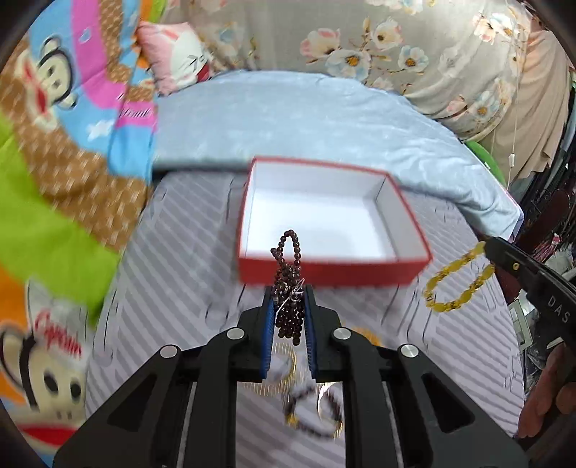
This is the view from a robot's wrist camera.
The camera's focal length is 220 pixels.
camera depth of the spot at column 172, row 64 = 54.9 cm
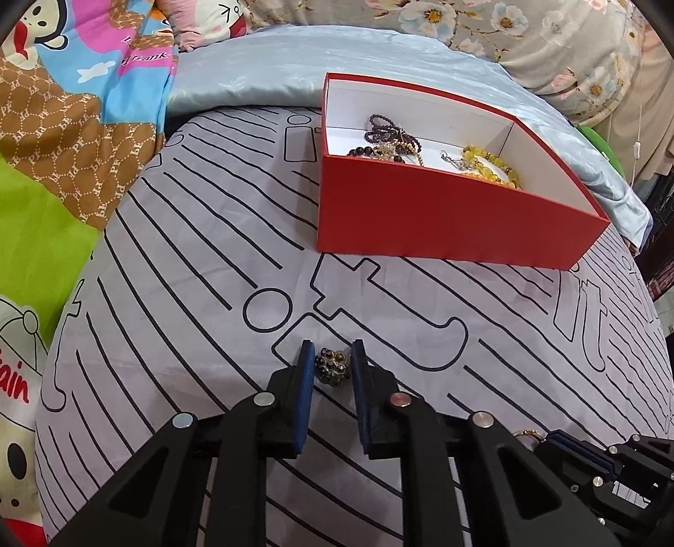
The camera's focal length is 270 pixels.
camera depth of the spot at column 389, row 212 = 13.4 cm
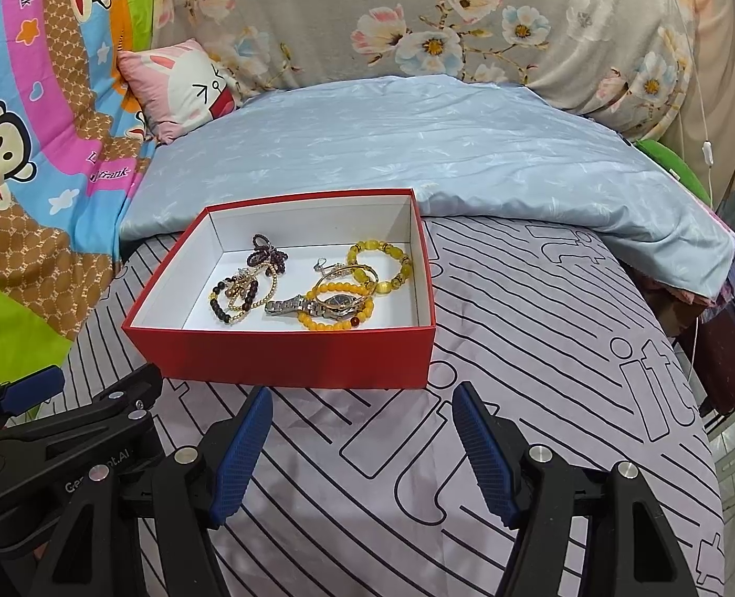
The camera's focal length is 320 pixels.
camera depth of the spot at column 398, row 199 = 31.7 cm
